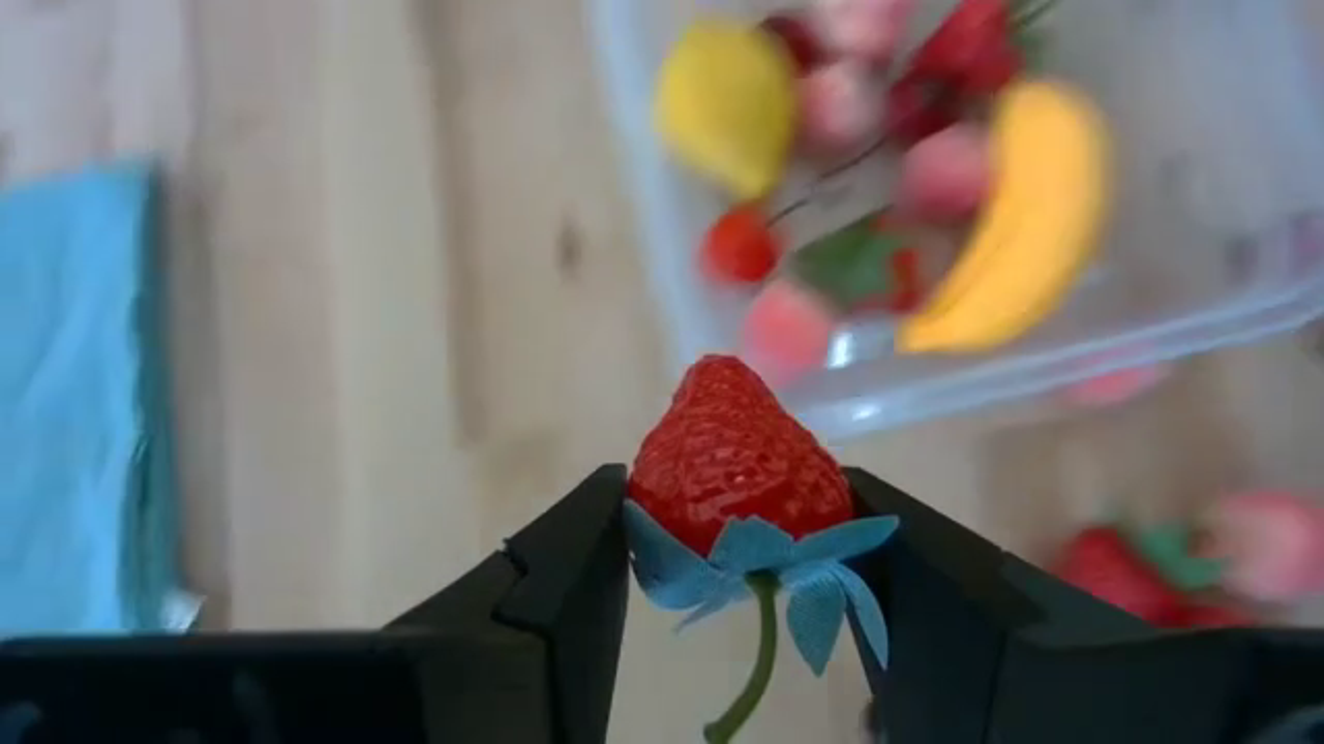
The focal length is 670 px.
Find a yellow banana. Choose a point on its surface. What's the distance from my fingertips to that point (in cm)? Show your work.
Where the fingertips would meet: at (730, 497), depth ~ 11.0 cm
Yellow banana: at (1027, 207), depth ~ 22.0 cm
Forward = object depth - fingertip depth = 22.0 - 11.0 = 11.0 cm
Right of the fingertips ~ 10.8 cm
Down from the fingertips ~ -7.6 cm
Distance = sqrt(forward**2 + right**2 + down**2) = sqrt(11.0**2 + 10.8**2 + (-7.6)**2) = 17.2 cm
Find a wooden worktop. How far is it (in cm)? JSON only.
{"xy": [373, 311], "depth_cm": 27.4}
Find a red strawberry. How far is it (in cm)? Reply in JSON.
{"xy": [737, 459], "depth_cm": 9.1}
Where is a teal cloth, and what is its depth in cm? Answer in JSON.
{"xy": [75, 393], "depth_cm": 27.1}
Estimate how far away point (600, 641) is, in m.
0.078
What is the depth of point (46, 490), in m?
0.266
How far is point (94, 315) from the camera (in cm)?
27.5
